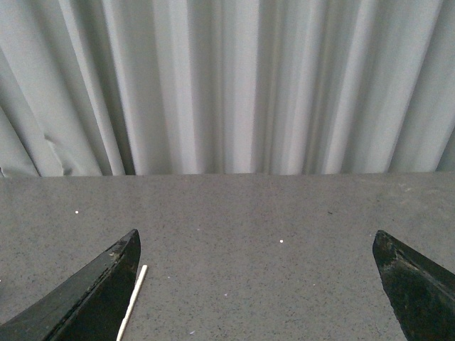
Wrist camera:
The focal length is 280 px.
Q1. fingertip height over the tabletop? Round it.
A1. To bring its tips level with the tabletop, the hand must descend 28 cm.

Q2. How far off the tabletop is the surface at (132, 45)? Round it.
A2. Measured up from the tabletop, the surface at (132, 45) is at 30 cm.

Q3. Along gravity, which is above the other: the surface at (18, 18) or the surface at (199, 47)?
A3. Of the surface at (18, 18) and the surface at (199, 47), the surface at (18, 18) is higher.

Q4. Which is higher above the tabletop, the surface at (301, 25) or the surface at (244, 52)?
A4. The one that's higher is the surface at (301, 25).

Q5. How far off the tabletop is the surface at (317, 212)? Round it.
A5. Measured up from the tabletop, the surface at (317, 212) is at 0 cm.

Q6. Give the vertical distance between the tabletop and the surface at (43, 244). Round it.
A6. Measured up from the tabletop, the surface at (43, 244) is at 0 cm.

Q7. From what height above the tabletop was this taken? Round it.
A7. The camera is 35 cm above the tabletop.

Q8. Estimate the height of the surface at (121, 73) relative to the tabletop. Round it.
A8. The surface at (121, 73) is 24 cm above the tabletop.

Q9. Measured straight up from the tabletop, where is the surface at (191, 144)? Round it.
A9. Measured up from the tabletop, the surface at (191, 144) is at 7 cm.

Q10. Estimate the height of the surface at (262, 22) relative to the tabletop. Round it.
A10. Measured up from the tabletop, the surface at (262, 22) is at 34 cm.

